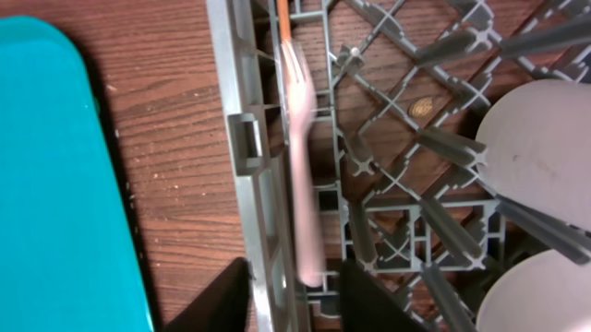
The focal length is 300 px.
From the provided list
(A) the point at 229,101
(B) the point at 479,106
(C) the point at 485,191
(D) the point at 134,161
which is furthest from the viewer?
(D) the point at 134,161

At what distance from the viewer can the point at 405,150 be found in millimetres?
227

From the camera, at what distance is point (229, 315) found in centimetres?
7.2

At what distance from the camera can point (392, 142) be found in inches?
8.99

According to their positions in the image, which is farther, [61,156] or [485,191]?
[61,156]

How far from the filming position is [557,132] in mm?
136

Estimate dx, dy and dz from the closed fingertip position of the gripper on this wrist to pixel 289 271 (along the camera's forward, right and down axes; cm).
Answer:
(10.2, -0.2, 3.5)

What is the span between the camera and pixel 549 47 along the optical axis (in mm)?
150

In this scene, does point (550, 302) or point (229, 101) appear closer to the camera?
point (229, 101)

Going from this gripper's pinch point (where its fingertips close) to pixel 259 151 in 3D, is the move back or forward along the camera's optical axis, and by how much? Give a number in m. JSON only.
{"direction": "forward", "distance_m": 0.062}

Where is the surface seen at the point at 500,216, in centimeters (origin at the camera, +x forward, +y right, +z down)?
(22.1, 15.5, 3.8)

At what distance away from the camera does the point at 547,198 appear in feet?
0.467

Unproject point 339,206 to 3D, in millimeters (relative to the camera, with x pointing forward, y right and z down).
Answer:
(237, 37, 33)

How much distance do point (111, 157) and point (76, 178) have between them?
4.8cm

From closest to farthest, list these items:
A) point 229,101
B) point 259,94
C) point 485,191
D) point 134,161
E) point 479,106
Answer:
point 229,101 → point 259,94 → point 479,106 → point 485,191 → point 134,161

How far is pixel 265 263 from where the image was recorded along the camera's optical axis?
0.503 ft

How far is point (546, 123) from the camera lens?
0.143 meters

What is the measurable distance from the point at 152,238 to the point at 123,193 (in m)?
0.050

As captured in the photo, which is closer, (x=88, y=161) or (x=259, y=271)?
(x=259, y=271)

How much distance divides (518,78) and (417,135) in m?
0.075

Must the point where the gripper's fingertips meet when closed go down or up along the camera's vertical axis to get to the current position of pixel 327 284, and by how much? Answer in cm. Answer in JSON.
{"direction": "down", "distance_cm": 6.5}

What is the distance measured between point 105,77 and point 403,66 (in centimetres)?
24.0

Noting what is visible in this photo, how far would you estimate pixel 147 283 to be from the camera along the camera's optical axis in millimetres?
290

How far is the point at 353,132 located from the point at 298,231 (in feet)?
0.284

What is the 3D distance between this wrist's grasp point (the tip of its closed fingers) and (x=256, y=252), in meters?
0.059

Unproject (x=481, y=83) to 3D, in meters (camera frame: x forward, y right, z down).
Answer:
(0.194, 0.123, -0.053)

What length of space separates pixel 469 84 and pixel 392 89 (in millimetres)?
50
